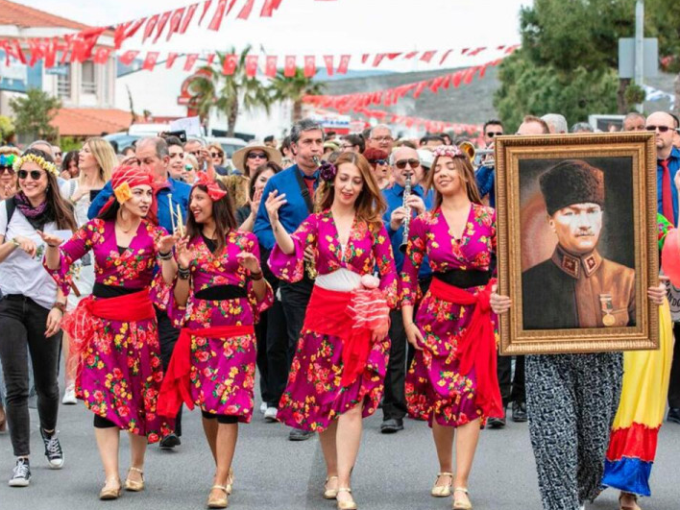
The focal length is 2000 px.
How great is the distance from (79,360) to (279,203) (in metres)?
1.48

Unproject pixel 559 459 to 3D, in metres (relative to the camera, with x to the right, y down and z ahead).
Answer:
(1.05, 0.98, 9.52)

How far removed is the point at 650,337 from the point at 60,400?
28.6 ft

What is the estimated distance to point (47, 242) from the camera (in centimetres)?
1168

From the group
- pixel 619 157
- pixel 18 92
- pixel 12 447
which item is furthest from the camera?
pixel 18 92

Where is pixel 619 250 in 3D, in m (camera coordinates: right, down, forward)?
(1.32, -0.02, 9.46)

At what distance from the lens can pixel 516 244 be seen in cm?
950

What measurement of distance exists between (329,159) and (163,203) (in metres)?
1.20

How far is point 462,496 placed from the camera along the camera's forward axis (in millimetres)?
10993

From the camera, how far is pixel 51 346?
1253cm

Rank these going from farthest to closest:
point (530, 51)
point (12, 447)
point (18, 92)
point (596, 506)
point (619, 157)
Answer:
1. point (18, 92)
2. point (530, 51)
3. point (12, 447)
4. point (596, 506)
5. point (619, 157)

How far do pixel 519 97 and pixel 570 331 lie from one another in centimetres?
6646

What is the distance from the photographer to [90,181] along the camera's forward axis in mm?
16670

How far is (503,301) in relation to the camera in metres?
9.45

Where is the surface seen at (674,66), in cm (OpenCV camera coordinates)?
(941, -529, 5607)

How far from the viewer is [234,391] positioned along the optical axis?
1121cm

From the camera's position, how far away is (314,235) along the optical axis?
1148 cm

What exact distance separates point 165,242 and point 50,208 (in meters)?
1.68

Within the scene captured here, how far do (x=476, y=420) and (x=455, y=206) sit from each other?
122 centimetres

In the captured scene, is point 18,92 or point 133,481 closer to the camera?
point 133,481

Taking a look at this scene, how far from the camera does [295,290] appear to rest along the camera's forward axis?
14395 mm

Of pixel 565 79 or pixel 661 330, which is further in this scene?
pixel 565 79

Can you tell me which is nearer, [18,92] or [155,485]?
[155,485]
